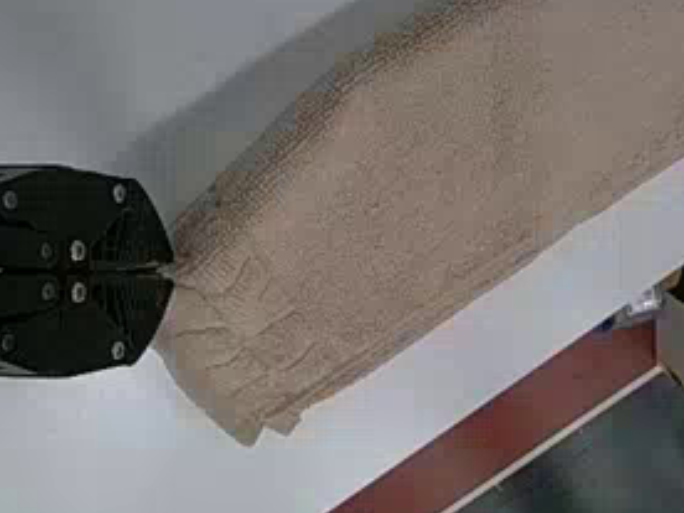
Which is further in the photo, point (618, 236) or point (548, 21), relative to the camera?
point (618, 236)

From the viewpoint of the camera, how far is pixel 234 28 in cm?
18.9

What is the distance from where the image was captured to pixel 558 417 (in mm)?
2595

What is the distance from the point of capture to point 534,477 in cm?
289.1

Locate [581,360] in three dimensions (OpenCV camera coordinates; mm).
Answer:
(1053, 459, 2331)

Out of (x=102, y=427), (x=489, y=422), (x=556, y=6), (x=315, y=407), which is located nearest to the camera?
(x=556, y=6)

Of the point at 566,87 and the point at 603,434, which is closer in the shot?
the point at 566,87

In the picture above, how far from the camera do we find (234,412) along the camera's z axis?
0.891 feet

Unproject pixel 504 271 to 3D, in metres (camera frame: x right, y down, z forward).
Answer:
(0.091, 0.008, 0.299)

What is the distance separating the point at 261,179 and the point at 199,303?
2.47 inches

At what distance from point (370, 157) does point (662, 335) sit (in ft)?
8.358

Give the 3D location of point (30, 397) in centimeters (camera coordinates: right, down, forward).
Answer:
(-14.0, 6.4, 24.1)

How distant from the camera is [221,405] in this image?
26.7cm

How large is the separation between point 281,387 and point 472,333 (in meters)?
0.137

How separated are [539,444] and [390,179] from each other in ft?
9.254

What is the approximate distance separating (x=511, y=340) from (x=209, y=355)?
21.7 centimetres

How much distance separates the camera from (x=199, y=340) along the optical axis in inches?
9.72

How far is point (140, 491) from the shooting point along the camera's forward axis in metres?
0.310

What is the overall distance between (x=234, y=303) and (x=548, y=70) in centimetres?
17.7

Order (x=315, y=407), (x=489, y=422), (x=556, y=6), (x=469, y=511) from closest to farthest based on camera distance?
(x=556, y=6) < (x=315, y=407) < (x=489, y=422) < (x=469, y=511)

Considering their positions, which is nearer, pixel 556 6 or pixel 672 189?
pixel 556 6

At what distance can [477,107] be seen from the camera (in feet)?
0.780

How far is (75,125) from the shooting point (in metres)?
0.188
